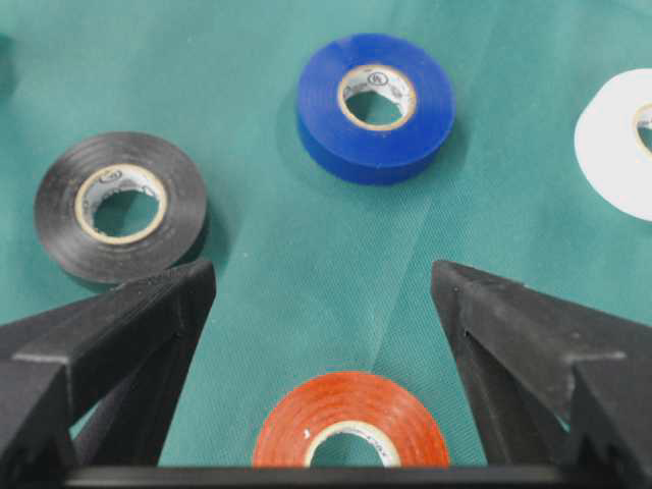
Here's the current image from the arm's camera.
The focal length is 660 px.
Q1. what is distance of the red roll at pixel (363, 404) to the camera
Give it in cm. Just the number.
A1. 25.3

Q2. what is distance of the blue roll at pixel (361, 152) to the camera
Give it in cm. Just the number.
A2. 29.7

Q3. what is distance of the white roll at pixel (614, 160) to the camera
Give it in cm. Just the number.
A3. 30.7

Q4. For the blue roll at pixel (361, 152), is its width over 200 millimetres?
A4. Nope

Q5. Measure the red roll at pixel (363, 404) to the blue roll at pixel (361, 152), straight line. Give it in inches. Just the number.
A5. 4.4

